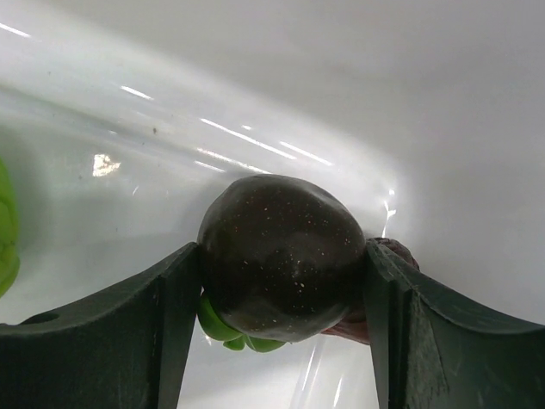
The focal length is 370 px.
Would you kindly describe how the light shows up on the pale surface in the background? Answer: The light shows up as several bright, streaky reflections on the glossy surface.
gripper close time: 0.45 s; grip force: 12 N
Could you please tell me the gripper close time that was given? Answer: The gripper close time given is 0.45 s.
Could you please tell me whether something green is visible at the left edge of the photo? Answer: Yes, part of a bright green object is visible at the left edge.
Could you estimate how far the spot at pixel 95,108 is from the camera? No need to be exact. Answer: 15 cm.
What's the depth to the spot at pixel 352,198? No need to be exact. Answer: 19 cm.
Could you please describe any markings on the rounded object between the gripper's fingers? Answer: It has small, light-coloured specks scattered over its smooth, dark surface.
How far is it from the spot at pixel 517,248 over to the point at 279,257? No need to be exact. Answer: 10 cm.
Please report the distance between the lens and the point at 279,257. No need to be exact. Answer: 12 cm.
